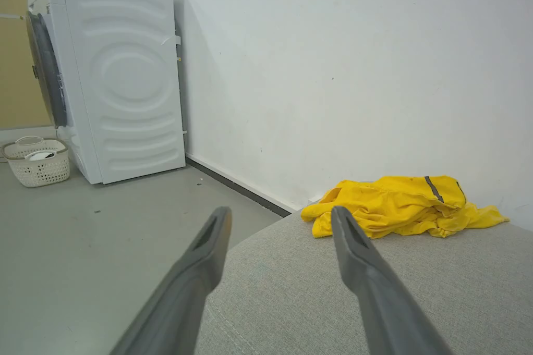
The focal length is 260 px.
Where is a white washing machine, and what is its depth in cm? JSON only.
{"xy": [120, 85], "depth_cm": 110.9}
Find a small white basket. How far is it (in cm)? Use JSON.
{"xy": [36, 160], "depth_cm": 113.2}
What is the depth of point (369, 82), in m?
0.722
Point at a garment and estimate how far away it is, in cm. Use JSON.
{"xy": [401, 205], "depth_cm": 38.9}
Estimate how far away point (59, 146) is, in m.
1.278
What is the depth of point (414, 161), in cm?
70.0
